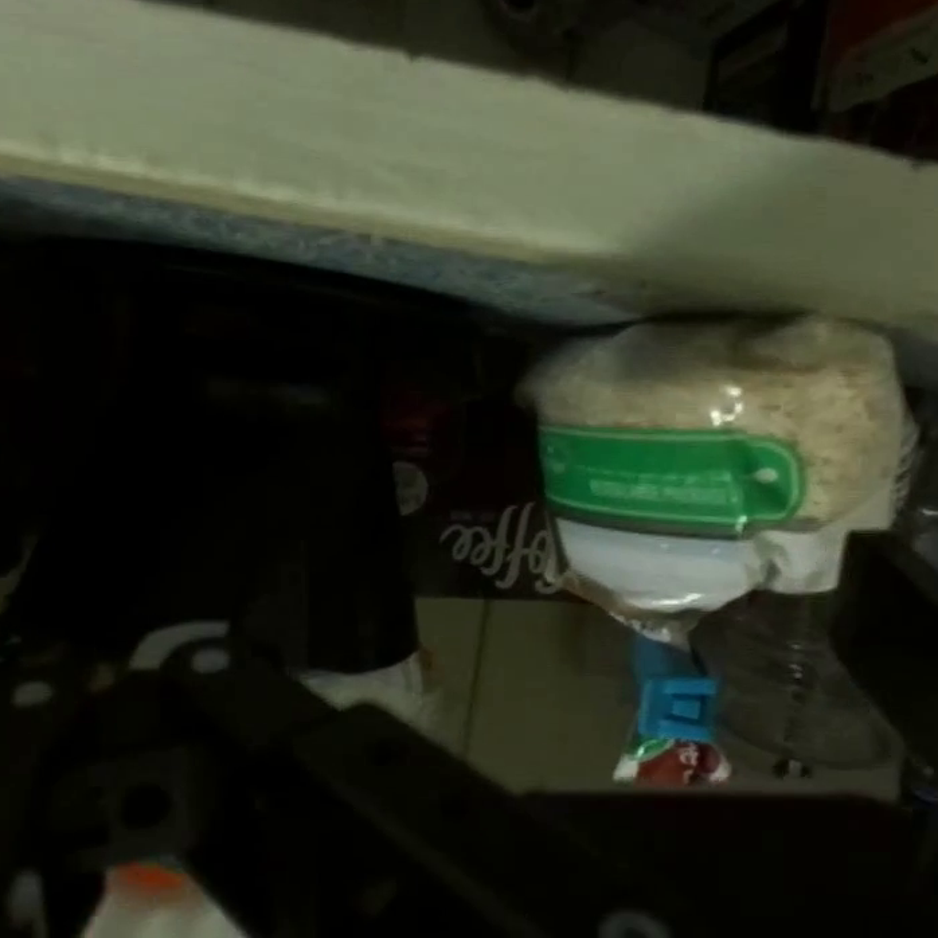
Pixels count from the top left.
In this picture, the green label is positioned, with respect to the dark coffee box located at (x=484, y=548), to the right.
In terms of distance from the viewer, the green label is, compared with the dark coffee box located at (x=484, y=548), closer.
